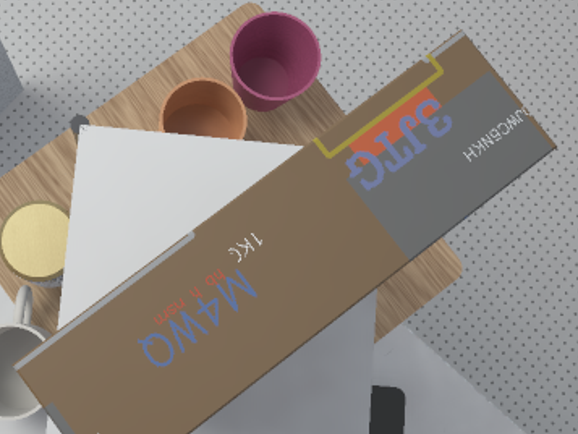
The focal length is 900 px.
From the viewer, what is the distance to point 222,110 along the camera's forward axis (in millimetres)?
921

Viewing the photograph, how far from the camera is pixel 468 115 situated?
0.305 meters

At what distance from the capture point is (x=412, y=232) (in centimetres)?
29.7

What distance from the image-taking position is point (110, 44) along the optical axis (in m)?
1.762

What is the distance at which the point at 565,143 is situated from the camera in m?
1.889

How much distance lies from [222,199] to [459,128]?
1.042 ft

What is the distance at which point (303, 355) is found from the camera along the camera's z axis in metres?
0.601

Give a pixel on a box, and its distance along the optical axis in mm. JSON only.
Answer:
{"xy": [282, 261], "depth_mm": 289}

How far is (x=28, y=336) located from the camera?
87.0 centimetres

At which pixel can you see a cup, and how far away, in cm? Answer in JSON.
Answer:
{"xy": [272, 60], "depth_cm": 94.8}

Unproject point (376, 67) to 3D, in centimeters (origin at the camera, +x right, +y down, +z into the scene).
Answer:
(17.5, -30.4, 184.6)

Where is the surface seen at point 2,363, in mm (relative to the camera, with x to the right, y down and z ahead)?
(-283, 146, 863)

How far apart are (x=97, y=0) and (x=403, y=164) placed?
158.6 centimetres

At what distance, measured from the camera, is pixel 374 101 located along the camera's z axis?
301 mm
